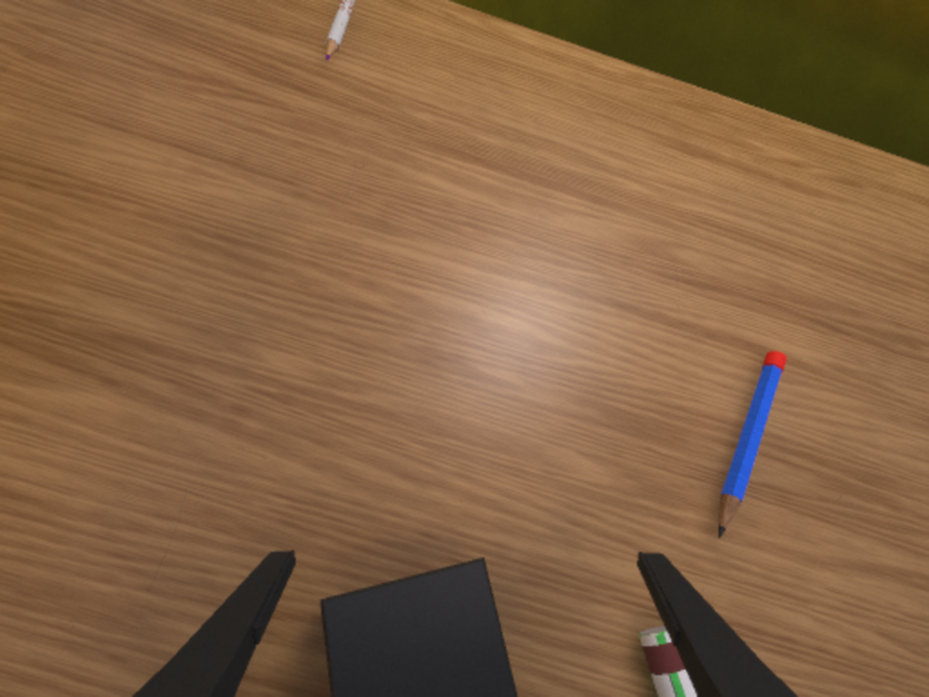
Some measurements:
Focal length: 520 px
(1) Do I correct left or right to get aligned with the pencil seen at (750, 438)?
[1] right
[2] left
Solution: 1
(2) What's the forward offset of the pen seen at (338, 26) from the fingertips along the tool axis?
[1] 21.8 in
[2] 13.3 in
[3] 8.1 in
Solution: 3
(3) How far must you still advance to be level with the pencil seen at (750, 438)?
[1] 1.4 in
[2] 2.8 in
Solution: 2
(4) Break down the path from the hand to pixel (196, 387) into its three gripper-frame parts.
[1] right: 4.1 in, down: 1.3 in, forward: 2.1 in
[2] left: 4.1 in, up: 1.3 in, forward: 2.1 in
[3] left: 4.1 in, down: 1.3 in, forward: 2.1 in
[4] right: 4.1 in, up: 1.3 in, forward: 2.1 in
Solution: 2
(5) In the wrist view, how should the gripper be shifted to sit in line with the pen seen at (338, 26)?
[1] left: 2.9 in, down: 7.7 in
[2] right: 2.9 in, up: 7.7 in
[3] right: 2.9 in, down: 7.7 in
[4] left: 2.9 in, up: 7.7 in
Solution: 4
(6) How far is it, along the gripper's heading, from the fingertips to pixel (19, 269)?
[1] 2.9 in
[2] 5.6 in
Solution: 1
(7) gripper to the block: go left or go right?
[1] left
[2] right
Solution: 1
(8) Is pixel (19, 269) on the gripper's right or left side?
[1] left
[2] right
Solution: 1
